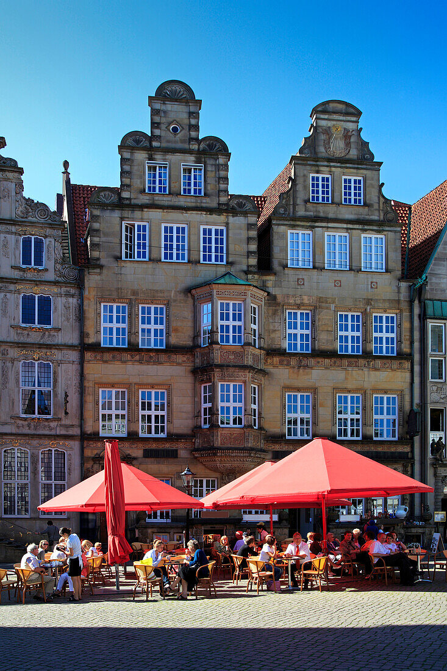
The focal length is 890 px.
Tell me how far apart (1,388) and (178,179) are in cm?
1092

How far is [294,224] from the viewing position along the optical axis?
121ft

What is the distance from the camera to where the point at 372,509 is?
35.8 metres

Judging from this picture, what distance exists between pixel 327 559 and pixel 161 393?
15.8 metres

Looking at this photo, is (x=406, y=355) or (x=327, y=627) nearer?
(x=327, y=627)

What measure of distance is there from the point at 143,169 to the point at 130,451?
1131cm

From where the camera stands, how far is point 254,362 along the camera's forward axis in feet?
115

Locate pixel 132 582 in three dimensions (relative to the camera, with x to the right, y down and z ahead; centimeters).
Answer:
(-237, 645, 2325)

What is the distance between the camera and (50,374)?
3450 cm

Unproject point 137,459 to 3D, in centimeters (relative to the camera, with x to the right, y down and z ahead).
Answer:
(-333, 481, 3453)

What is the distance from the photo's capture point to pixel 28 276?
1363 inches

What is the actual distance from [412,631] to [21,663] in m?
5.86

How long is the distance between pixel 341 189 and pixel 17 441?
1671cm

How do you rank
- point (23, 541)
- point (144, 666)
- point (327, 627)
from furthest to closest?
point (23, 541)
point (327, 627)
point (144, 666)

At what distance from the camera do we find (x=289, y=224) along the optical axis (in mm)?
36812

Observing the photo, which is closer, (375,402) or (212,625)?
(212,625)

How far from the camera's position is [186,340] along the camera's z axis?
35.5 meters

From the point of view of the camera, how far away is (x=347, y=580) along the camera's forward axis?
69.4 feet

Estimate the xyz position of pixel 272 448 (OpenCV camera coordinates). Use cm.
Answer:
(197, 448, 3550)

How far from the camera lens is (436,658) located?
37.9ft

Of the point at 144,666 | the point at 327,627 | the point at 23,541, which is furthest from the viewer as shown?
the point at 23,541

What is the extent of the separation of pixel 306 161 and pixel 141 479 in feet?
61.4

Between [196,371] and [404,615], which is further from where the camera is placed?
[196,371]
